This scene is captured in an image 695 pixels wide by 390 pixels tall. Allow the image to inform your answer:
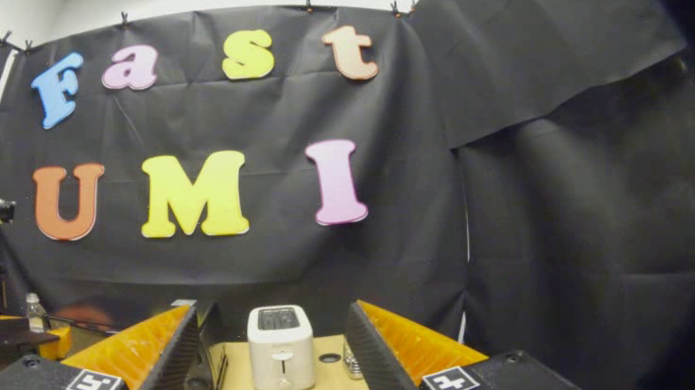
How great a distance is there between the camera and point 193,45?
925mm

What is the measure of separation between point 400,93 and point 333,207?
559 millimetres

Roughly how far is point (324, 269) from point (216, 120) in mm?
672

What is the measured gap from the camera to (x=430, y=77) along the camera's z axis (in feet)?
3.762

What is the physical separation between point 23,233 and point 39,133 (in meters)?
0.463

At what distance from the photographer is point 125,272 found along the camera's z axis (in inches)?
30.16

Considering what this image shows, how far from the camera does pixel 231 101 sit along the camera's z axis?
0.952 metres

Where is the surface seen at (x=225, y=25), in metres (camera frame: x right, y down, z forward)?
(-0.438, -0.785, 0.974)

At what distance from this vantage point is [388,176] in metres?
1.048

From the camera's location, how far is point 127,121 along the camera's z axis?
84.4 cm

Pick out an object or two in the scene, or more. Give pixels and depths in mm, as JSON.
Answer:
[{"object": "white toaster", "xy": [280, 348], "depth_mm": 481}]

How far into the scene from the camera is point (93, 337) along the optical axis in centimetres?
36.4

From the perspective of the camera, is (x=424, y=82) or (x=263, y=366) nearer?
(x=263, y=366)

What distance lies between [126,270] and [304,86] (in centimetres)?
95.6

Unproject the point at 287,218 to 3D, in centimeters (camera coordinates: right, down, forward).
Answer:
(-18.5, 8.5, 93.9)

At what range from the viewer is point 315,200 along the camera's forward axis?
3.167 feet

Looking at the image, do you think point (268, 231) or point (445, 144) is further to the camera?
point (445, 144)
